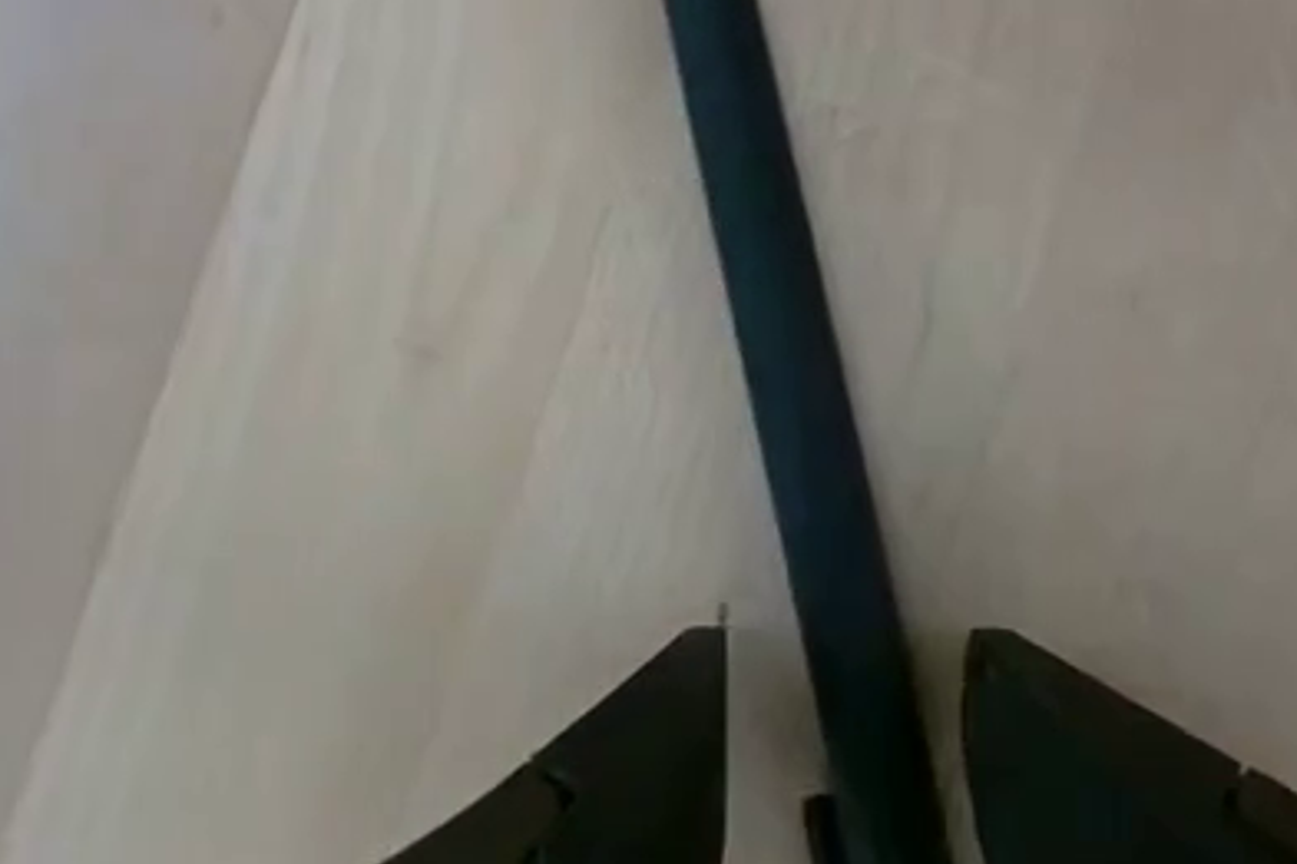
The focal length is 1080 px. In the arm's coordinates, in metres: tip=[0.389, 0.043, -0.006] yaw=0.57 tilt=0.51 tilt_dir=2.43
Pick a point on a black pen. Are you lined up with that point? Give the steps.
Black pen: at (789, 455)
Where the gripper would land: (817, 681)
Error right in the picture: about -0.003 m
Error up in the picture: about 0.023 m
Picture right, in the arm's axes = (cos(yaw), sin(yaw)) = (cos(0.57), sin(0.57)) = (0.842, 0.540)
Picture up, in the arm's axes = (-sin(yaw), cos(yaw)) = (-0.540, 0.842)
Move = error right * picture right + error up * picture up = -0.003 * (0.842, 0.540) + 0.023 * (-0.540, 0.842) = (-0.015, 0.018) m
New position = tip + move = (0.389, 0.043) + (-0.015, 0.018) = (0.374, 0.061) m
Length of the move = sqrt((-0.015)^2 + 0.018^2) = 0.023 m
Lined up (within 0.02 m)? 0.023 >= 0.02, so no
